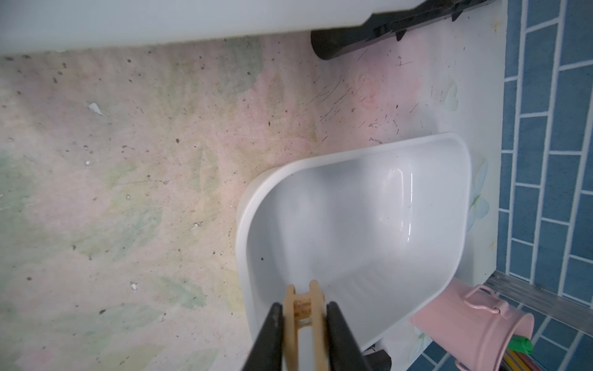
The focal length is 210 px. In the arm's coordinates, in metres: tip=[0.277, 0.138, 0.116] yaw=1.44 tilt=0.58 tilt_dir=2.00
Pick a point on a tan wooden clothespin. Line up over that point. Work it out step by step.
Tan wooden clothespin: at (290, 308)
Going straight down, the gripper lands at: (244, 235)
Offset right in the image ≈ -0.008 m (as if seen from straight overhead; perspective puts the point's pixel right of the landing spot)
Offset up in the image ≈ 0.008 m (as if seen from straight overhead; perspective puts the point's pixel below the landing spot)
Image right, in the arm's axes = (cos(yaw), sin(yaw)) = (cos(1.44), sin(1.44)) = (0.130, 0.991)
Image up, in the arm's axes = (-sin(yaw), cos(yaw)) = (-0.991, 0.130)
Move = offset right × image right + offset up × image up = -0.008 × (0.130, 0.991) + 0.008 × (-0.991, 0.130) = (-0.009, -0.007) m
New position = tip + move = (0.277, 0.138) + (-0.009, -0.007) = (0.268, 0.131) m
Distance to move = √((-0.009)² + (-0.007)²) = 0.011 m
Already lined up (within 0.02 m)? 0.011 < 0.02, so yes
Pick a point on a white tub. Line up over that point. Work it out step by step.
White tub: at (352, 224)
Going straight down, the gripper lands at: (244, 235)
Offset right in the image ≈ 0.119 m
Offset up in the image ≈ -0.007 m (as if seen from straight overhead; perspective puts the point's pixel above the landing spot)
Image right, in the arm's axes = (cos(yaw), sin(yaw)) = (cos(1.44), sin(1.44)) = (0.130, 0.991)
Image up, in the arm's axes = (-sin(yaw), cos(yaw)) = (-0.991, 0.130)
Move = offset right × image right + offset up × image up = 0.119 × (0.130, 0.991) + (-0.007) × (-0.991, 0.130) = (0.022, 0.117) m
New position = tip + move = (0.277, 0.138) + (0.022, 0.117) = (0.299, 0.255) m
Distance to move = √(0.022² + 0.117²) = 0.119 m
Already lined up (within 0.02 m)? 0.119 ≥ 0.02, so no
